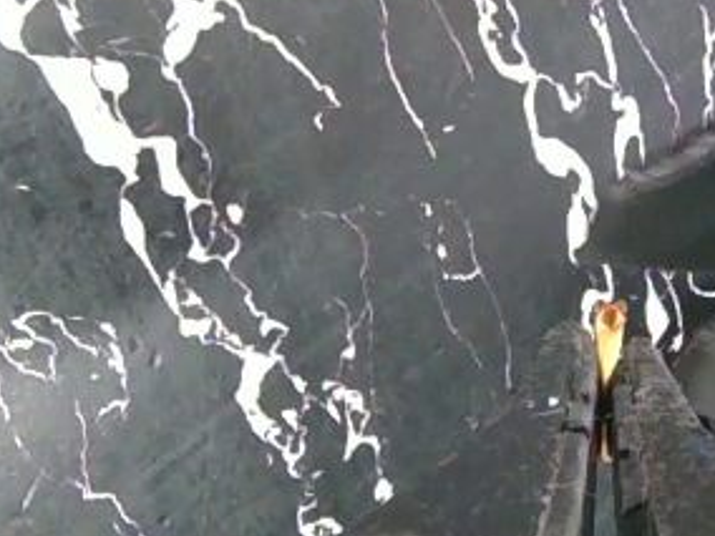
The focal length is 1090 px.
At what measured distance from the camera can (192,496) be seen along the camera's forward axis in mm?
268

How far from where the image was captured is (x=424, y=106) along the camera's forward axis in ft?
1.04

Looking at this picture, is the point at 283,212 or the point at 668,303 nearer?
the point at 283,212

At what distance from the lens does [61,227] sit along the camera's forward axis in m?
0.24

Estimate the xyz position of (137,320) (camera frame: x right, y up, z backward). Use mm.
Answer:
(-46, -11, -257)

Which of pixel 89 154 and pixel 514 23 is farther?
pixel 514 23

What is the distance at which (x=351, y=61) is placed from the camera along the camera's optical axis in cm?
29.8

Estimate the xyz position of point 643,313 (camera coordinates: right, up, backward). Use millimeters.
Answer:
(107, -17, -400)

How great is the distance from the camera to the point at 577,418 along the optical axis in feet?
0.35

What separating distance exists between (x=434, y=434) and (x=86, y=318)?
114 millimetres

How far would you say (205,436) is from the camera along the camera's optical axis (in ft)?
0.89

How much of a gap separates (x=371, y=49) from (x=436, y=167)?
0.04 metres

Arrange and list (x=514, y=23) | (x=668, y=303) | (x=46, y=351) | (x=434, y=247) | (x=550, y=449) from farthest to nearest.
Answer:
1. (x=668, y=303)
2. (x=514, y=23)
3. (x=434, y=247)
4. (x=46, y=351)
5. (x=550, y=449)

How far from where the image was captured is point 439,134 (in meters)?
0.32

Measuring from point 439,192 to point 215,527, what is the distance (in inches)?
4.41

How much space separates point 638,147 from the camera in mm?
397

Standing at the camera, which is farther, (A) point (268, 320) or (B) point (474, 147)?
(B) point (474, 147)

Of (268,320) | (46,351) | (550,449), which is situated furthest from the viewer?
(268,320)

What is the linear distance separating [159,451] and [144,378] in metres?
0.02

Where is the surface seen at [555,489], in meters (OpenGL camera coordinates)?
(0.016, -0.018, -0.089)

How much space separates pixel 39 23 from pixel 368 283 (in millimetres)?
108

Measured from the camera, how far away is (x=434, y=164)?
0.32 m

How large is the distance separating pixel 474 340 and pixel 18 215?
0.474 feet
